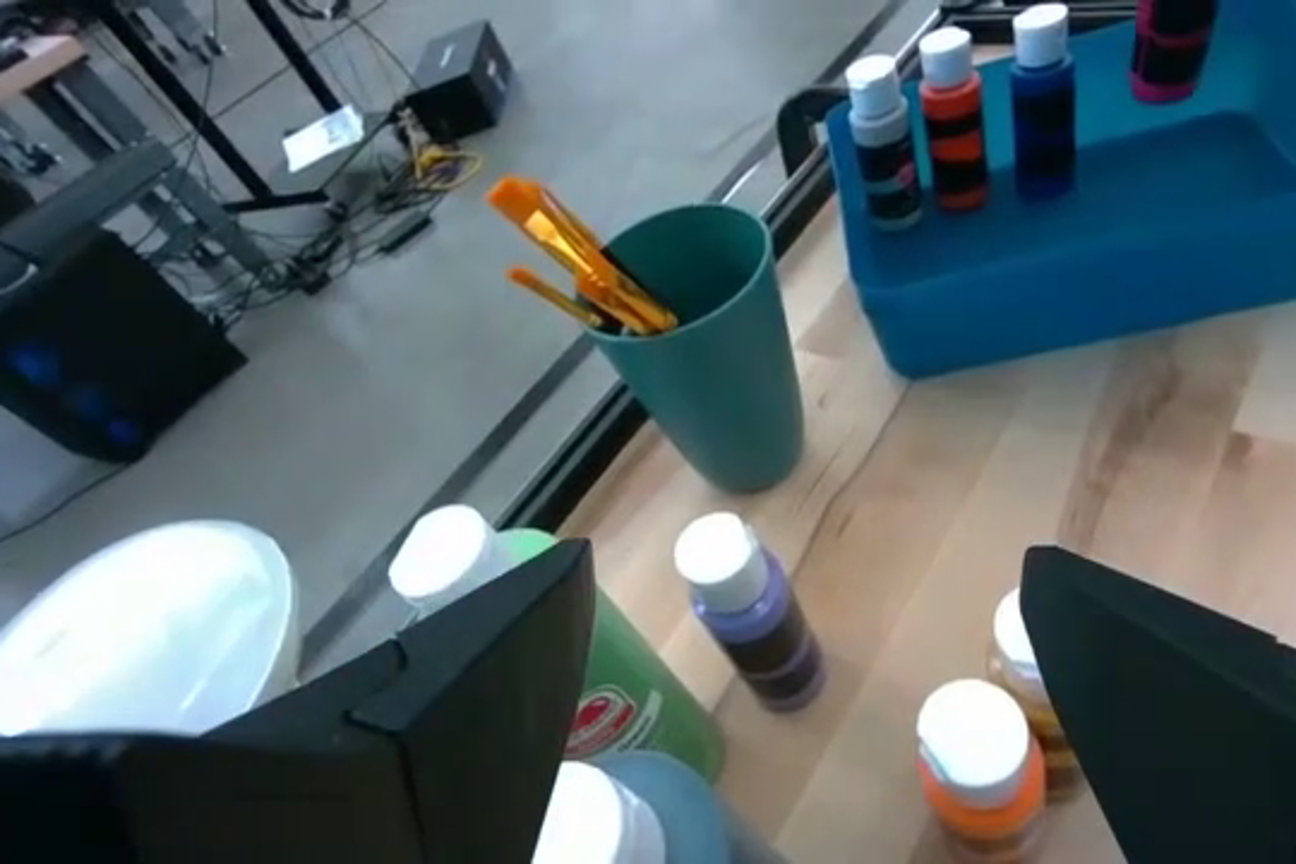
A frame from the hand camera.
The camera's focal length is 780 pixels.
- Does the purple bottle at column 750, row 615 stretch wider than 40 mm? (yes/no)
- No
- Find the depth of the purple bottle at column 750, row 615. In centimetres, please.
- 25.8 cm
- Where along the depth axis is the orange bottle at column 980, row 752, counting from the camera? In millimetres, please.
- 189 mm
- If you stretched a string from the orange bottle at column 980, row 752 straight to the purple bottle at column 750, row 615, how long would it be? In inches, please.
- 3.6 in
